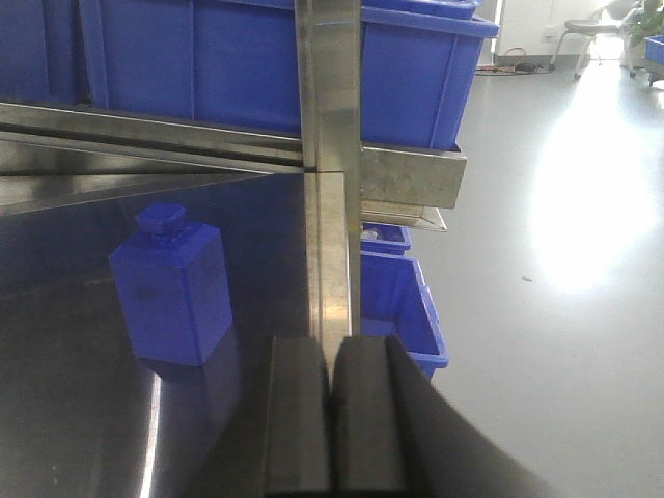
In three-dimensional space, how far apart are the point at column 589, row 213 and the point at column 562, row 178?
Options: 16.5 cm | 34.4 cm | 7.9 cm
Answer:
34.4 cm
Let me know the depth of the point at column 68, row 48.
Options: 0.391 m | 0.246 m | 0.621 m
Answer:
0.621 m
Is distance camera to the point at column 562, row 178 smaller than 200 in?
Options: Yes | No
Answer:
Yes
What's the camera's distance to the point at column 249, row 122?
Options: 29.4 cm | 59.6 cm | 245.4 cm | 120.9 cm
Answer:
59.6 cm
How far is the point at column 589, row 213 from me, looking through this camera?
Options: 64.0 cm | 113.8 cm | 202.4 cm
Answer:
202.4 cm
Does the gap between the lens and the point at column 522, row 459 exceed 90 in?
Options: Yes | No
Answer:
No
